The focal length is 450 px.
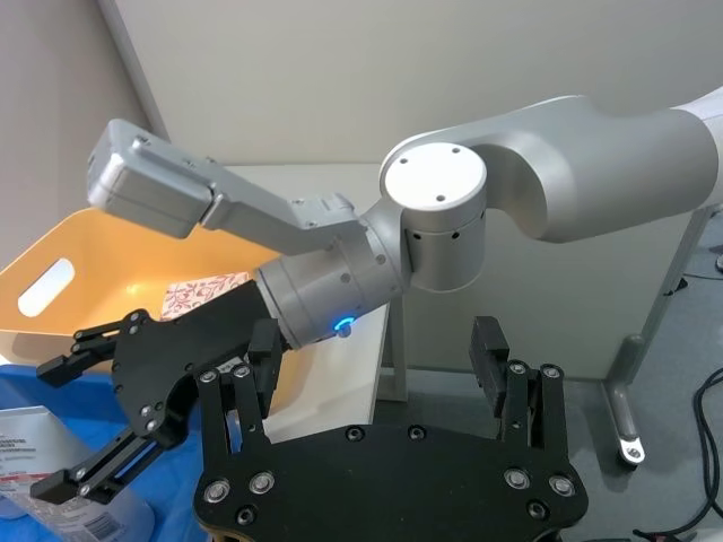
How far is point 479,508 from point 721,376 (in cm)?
159.2

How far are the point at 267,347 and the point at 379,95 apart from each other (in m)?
0.65

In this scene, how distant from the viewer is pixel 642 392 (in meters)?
1.26

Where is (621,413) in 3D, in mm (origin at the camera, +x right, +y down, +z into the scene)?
(664, 360, 1119)

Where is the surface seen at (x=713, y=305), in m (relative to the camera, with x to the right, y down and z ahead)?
(1.227, 0.116, 1.529)

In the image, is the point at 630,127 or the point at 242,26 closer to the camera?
the point at 630,127

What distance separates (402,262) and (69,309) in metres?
0.41

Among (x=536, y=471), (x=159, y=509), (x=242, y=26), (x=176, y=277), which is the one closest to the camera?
(x=536, y=471)

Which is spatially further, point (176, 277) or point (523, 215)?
point (176, 277)

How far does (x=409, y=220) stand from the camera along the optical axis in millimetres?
240

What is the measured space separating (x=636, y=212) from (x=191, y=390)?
0.29 m

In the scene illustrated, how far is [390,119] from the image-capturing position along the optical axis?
2.467 ft

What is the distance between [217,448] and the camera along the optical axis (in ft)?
0.41

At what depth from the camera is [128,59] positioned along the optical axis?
0.73 meters

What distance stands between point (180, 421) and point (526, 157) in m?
0.25

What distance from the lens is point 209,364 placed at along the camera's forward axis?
0.766 ft

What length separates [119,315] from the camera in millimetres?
514

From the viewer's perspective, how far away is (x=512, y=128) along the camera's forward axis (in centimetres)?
27.6

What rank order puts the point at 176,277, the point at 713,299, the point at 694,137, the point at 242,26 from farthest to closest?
the point at 713,299 → the point at 242,26 → the point at 176,277 → the point at 694,137

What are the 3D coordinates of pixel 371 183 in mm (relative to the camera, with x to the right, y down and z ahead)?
(18, -151, 756)

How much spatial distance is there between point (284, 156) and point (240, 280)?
0.40 m

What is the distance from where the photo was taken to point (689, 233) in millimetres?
834

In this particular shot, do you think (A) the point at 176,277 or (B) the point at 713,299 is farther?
(B) the point at 713,299
